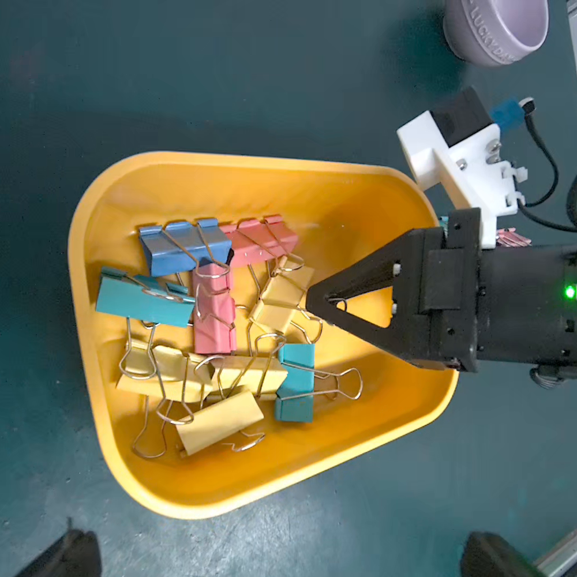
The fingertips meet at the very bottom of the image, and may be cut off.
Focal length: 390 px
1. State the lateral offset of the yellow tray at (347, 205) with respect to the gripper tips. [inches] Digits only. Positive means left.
-1.9
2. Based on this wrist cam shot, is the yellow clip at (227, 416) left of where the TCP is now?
yes
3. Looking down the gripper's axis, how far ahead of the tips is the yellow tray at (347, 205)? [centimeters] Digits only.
22.9
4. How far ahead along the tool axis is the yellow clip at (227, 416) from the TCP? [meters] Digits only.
0.119
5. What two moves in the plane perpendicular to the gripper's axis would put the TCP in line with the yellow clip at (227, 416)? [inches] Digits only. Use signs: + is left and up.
[1.2, -2.1]
